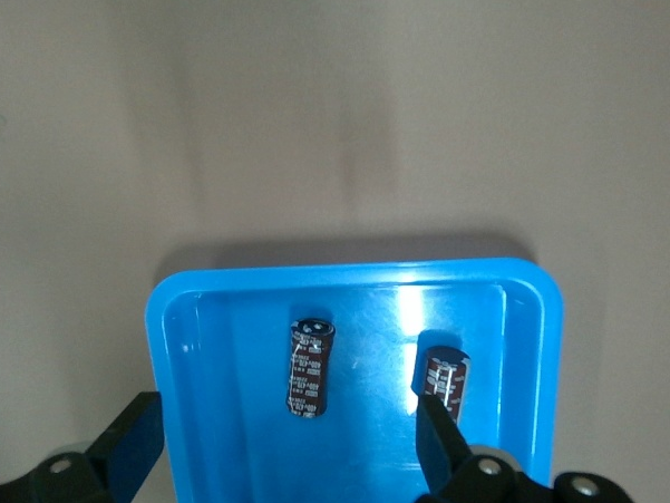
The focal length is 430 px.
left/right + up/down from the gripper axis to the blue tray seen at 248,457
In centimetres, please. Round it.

It's 4 centimetres to the left and 11 centimetres down in the gripper's frame.

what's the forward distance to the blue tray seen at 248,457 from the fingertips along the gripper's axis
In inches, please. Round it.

6 inches forward.

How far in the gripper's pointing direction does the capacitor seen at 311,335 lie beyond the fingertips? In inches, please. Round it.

4 inches.

